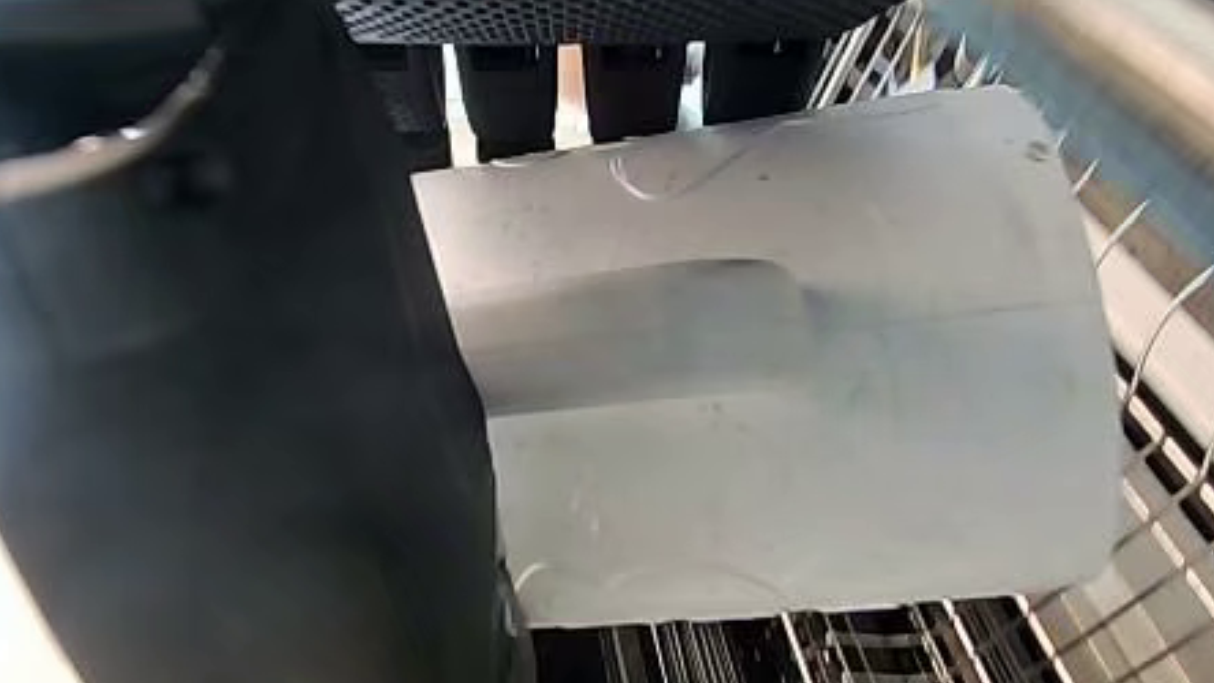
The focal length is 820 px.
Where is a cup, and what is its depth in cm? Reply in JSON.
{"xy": [775, 353], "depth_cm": 8.7}
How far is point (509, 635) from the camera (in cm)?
7.4
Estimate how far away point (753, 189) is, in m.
0.098
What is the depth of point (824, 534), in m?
0.092
